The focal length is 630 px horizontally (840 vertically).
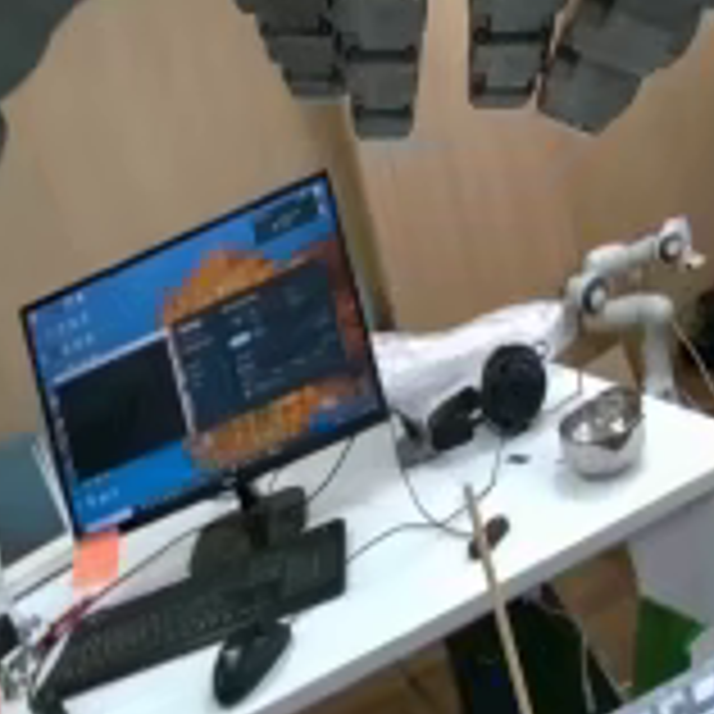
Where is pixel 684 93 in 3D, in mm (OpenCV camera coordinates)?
(1542, -939, 2978)

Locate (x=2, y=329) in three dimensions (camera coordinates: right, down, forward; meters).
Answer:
(-1.513, -0.088, 2.589)

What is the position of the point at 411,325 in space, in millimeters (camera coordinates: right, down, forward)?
(228, -102, 2658)

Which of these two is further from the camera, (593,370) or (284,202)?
(593,370)

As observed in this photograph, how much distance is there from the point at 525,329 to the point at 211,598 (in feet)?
2.20

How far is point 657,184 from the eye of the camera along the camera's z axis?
2.99 meters

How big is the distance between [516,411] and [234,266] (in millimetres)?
498

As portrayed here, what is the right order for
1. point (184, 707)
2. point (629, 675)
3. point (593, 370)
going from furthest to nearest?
point (593, 370) > point (629, 675) > point (184, 707)

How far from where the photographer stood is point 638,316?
105.73 inches

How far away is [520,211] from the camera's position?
2.72m

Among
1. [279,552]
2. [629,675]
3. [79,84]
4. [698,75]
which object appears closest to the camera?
[279,552]

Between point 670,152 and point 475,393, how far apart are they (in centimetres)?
237.4

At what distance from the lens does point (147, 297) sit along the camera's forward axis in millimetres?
1029

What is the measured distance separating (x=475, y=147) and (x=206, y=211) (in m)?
1.17

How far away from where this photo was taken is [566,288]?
8.943ft

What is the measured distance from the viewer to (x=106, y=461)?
1.03 meters

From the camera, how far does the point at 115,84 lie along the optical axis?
8.503ft

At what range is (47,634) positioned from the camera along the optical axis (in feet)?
3.29

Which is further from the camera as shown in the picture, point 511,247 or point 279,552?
point 511,247

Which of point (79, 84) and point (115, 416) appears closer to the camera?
point (115, 416)

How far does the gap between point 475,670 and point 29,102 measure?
2.47 metres

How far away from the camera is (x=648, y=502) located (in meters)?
0.74

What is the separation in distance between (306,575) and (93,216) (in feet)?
7.11
